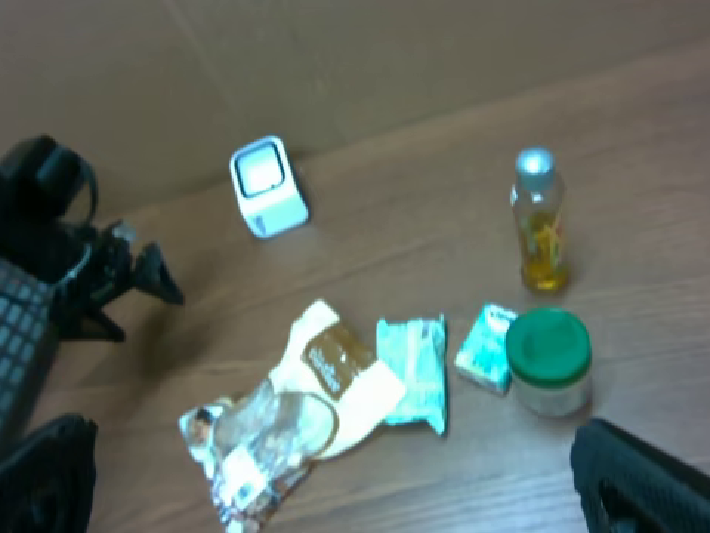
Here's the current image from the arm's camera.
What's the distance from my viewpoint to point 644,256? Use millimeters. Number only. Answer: 495
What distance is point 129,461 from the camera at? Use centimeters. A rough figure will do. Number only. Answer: 57
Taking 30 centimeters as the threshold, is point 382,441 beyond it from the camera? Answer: yes
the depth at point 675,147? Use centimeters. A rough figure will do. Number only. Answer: 56
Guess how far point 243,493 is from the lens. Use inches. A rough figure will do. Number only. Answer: 18
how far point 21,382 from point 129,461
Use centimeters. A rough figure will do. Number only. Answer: 23
